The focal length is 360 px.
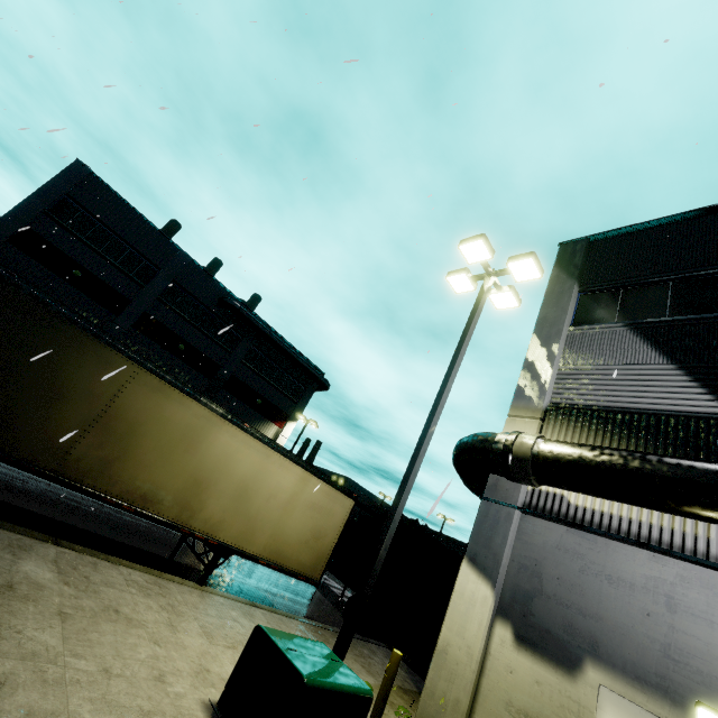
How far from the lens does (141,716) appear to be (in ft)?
12.9

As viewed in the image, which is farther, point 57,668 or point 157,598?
point 157,598

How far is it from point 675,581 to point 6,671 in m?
9.79

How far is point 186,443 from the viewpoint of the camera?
8.45 m

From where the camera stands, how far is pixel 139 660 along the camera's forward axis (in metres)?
4.85

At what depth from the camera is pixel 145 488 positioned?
7871 millimetres

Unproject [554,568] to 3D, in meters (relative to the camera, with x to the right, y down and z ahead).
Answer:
(4.24, 4.54, 7.78)

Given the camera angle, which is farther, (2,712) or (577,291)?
(577,291)

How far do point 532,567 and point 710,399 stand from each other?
537 cm

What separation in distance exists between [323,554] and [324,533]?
0.63 metres

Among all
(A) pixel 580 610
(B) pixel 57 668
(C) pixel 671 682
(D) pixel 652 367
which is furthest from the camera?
(D) pixel 652 367

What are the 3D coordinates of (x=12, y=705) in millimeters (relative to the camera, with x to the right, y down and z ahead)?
(-3161, 3161, 3279)

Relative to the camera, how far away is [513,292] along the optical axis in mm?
9586

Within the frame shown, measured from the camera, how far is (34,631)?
4.34m

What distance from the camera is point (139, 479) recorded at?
780 centimetres

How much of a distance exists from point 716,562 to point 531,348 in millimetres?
6512

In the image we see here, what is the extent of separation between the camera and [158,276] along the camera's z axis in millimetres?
26969

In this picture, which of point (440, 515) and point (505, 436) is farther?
point (440, 515)

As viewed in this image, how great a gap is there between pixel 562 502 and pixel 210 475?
27.8ft

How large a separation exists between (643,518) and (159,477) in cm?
1034

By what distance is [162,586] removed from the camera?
7.62 metres

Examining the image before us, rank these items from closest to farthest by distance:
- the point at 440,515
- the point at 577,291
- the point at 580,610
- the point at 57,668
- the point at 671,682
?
the point at 57,668
the point at 671,682
the point at 580,610
the point at 577,291
the point at 440,515

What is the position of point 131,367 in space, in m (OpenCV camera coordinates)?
(-4.91, 0.18, 7.76)
